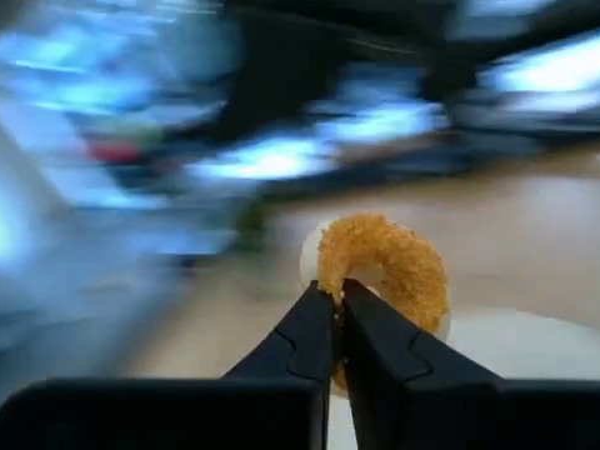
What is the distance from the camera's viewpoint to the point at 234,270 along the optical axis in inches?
20.13

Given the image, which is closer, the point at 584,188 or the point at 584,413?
the point at 584,413

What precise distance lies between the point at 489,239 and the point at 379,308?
349mm

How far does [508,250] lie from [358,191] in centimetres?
25.2

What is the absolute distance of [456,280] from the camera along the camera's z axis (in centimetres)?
36.6

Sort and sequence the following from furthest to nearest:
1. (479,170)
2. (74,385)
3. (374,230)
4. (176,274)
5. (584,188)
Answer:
(176,274) → (479,170) → (584,188) → (374,230) → (74,385)

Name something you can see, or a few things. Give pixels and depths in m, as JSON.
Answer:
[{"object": "orange mini donut", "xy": [383, 265], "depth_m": 0.111}]

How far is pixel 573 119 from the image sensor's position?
463 mm

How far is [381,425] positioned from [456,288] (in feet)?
1.040

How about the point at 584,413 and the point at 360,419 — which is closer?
the point at 584,413

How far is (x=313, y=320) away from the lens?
78 mm

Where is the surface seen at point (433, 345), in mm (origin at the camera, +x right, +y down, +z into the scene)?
(22, 20, 68)

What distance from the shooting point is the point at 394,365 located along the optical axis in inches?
2.48

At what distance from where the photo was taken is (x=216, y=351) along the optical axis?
1.410 ft

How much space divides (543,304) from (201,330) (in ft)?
1.148

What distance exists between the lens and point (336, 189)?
0.615 metres

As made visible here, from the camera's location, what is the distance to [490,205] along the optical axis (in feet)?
1.414

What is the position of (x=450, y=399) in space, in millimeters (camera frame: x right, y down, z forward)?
(17, 20, 45)
